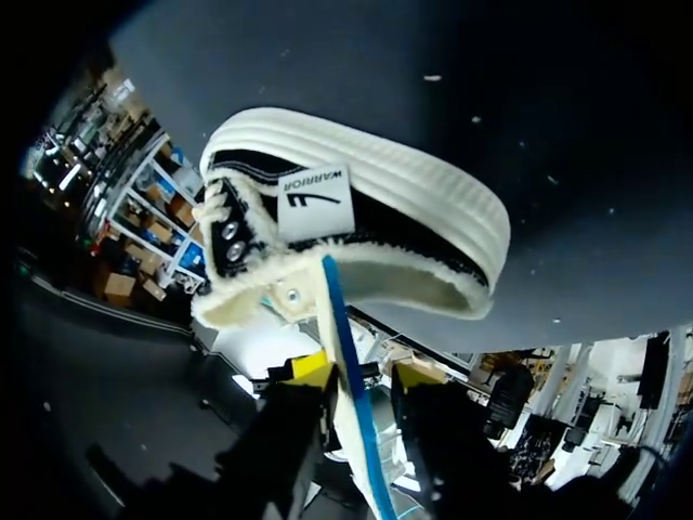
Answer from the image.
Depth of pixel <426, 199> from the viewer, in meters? Roughly 0.090 meters.
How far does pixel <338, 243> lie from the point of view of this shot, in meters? Roughly 0.093 meters.
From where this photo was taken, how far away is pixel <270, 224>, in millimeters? Roughly 102 millimeters.
